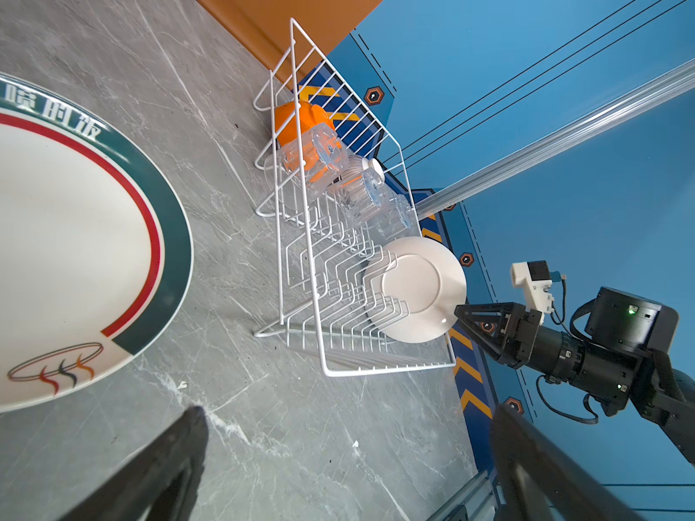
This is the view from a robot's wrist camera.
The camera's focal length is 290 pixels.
How far off is the plate at (71, 254) from the hand's fingertips?
(1) 15 cm
(2) 6 cm
(3) 9 cm
(4) 24 cm
4
how far sideways is the dish rack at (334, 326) from the tool tip
(1) right by 2 cm
(2) left by 2 cm
2
After going 20 cm forward, am I still short of the dish rack?
(1) No
(2) Yes
2
